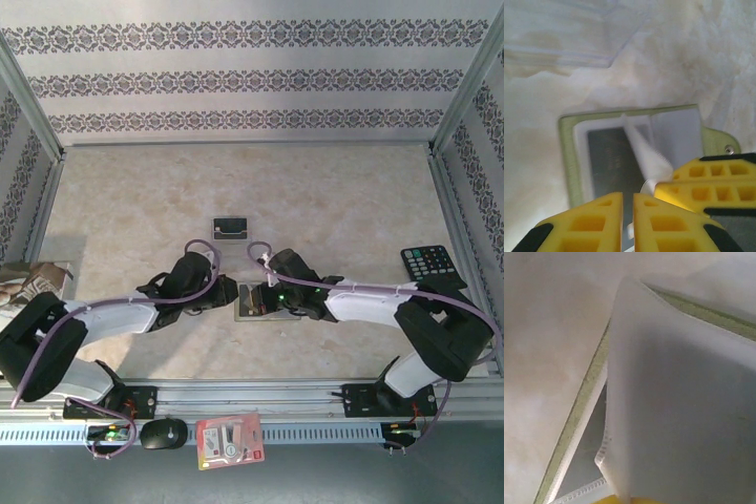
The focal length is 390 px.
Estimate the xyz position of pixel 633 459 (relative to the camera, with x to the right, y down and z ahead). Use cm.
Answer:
(0.1, 2.5, 12.3)

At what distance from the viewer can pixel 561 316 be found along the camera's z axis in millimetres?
147

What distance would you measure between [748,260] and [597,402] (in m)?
0.068

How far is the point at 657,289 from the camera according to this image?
0.424ft

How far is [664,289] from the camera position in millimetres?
128

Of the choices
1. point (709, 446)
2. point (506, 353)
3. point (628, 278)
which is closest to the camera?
point (709, 446)

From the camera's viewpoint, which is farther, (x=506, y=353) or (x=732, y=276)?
(x=506, y=353)

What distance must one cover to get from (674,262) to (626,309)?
0.073 feet

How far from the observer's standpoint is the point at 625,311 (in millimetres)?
133

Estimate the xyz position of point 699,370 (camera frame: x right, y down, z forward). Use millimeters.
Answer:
(21, -2, 118)

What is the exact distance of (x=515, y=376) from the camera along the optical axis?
0.155m

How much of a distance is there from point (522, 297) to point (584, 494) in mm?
81

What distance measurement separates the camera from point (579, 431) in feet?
0.456

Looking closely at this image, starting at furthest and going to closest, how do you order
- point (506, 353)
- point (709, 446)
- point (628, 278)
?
point (506, 353)
point (628, 278)
point (709, 446)

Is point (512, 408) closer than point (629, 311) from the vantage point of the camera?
No

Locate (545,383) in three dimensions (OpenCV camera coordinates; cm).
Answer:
(-3.2, 0.2, 14.8)

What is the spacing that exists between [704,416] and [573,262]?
76 mm

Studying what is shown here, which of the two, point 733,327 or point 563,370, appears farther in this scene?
point 563,370

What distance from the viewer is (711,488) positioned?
114 millimetres

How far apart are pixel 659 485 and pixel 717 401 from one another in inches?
1.23

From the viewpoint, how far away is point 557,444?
0.468ft

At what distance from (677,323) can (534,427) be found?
6.8 cm

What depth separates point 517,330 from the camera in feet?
0.515
